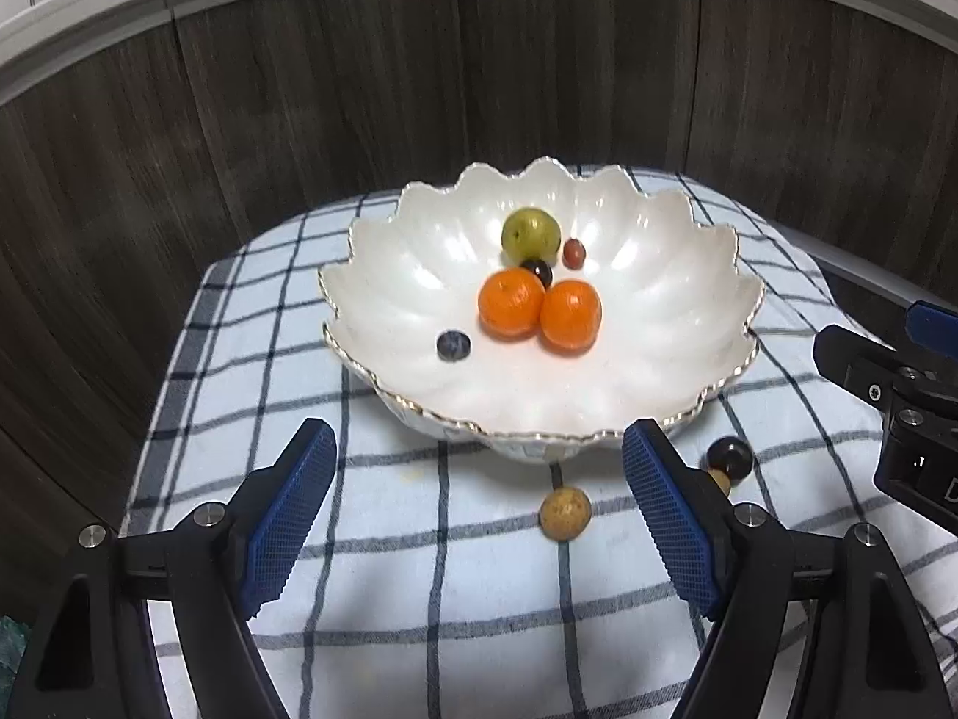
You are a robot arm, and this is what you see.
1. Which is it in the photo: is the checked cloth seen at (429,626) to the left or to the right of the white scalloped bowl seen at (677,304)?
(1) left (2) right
(1) left
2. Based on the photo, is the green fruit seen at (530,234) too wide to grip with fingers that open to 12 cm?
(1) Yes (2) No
(2) No
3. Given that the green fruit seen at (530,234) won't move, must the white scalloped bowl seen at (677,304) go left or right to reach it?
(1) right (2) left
(2) left
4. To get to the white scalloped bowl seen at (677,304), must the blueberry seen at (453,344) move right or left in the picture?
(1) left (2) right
(2) right
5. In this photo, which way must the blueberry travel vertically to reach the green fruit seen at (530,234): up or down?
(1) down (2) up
(2) up
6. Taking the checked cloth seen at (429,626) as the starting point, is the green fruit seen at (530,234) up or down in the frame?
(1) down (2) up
(2) up
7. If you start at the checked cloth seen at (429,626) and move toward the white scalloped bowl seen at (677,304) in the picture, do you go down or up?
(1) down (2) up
(2) up
